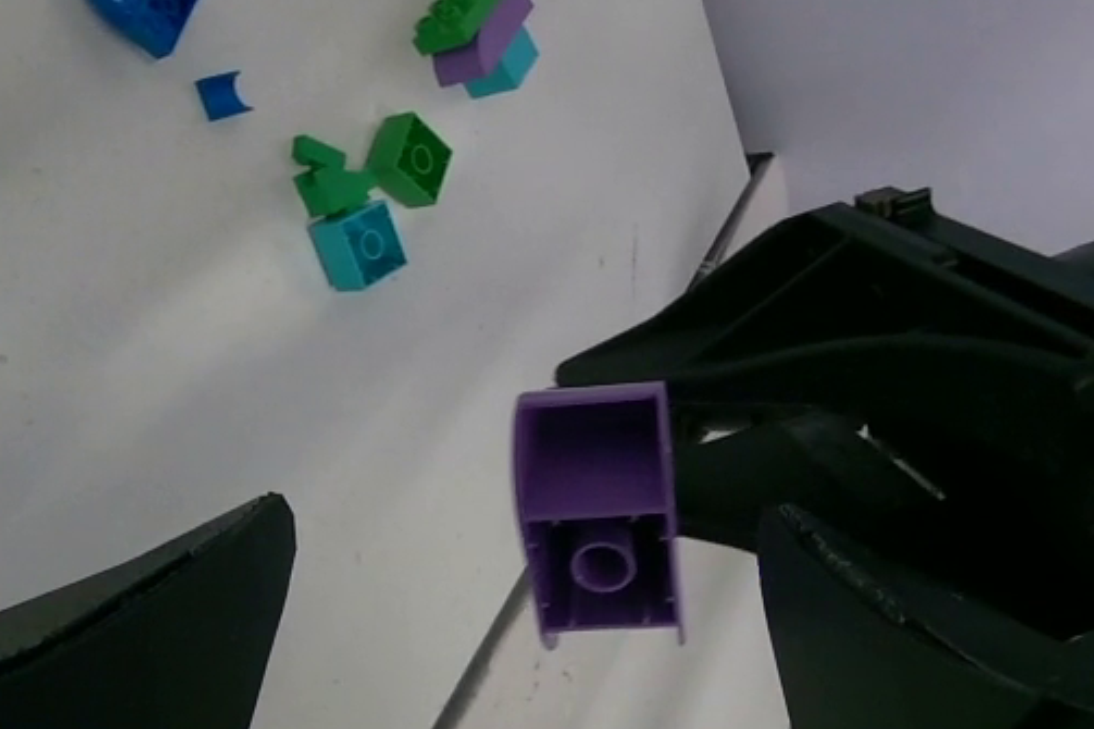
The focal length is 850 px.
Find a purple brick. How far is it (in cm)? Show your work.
Location: (468, 62)
Edges: (440, 83), (532, 2)
Size in the image = sqrt((532 - 440)^2 + (83 - 2)^2) = 123 px
Real size: about 6.8 cm
Distance from the camera = focal length * real size / size in the image = 850 * 6.8 / 123 = 47.0 cm
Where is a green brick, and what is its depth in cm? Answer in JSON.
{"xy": [460, 11], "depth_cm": 42.1}
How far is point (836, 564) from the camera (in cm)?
11.1
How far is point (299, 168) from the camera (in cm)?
37.2
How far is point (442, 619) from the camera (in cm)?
46.0
